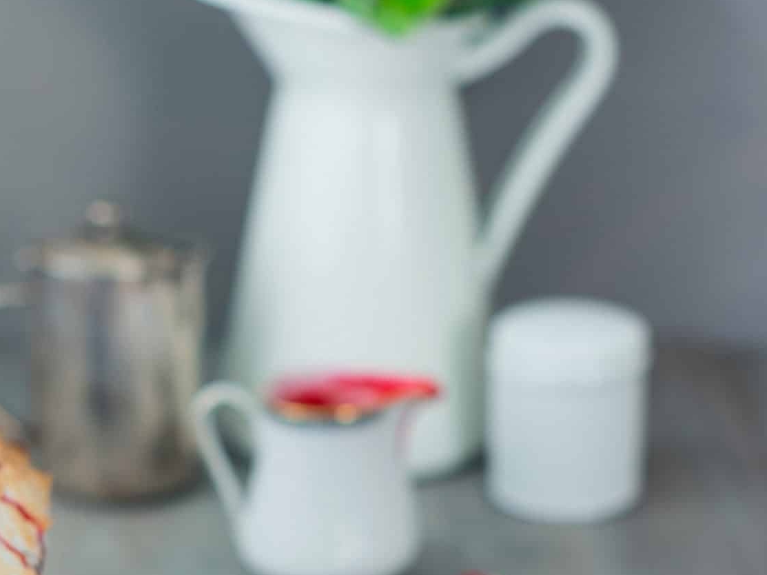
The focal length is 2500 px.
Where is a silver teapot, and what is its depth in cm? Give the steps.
Position in the image: (102, 356)
Opposite edges: (88, 212), (127, 497)
Size in the image = sqrt((127 - 88)^2 + (497 - 212)^2) = 288 px
True size: about 14.0 cm
Distance from the camera = focal length * true size / size in the image = 2500 * 14.0 / 288 = 121.5 cm
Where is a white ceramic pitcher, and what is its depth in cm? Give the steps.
Position in the image: (386, 194)
Opposite edges: (415, 465), (418, 32)
Size in the image = sqrt((418 - 415)^2 + (465 - 32)^2) = 433 px
True size: about 21.2 cm
Distance from the camera = focal length * true size / size in the image = 2500 * 21.2 / 433 = 122.4 cm
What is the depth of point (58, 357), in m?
1.215
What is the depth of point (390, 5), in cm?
113.1
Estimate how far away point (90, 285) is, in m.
1.188
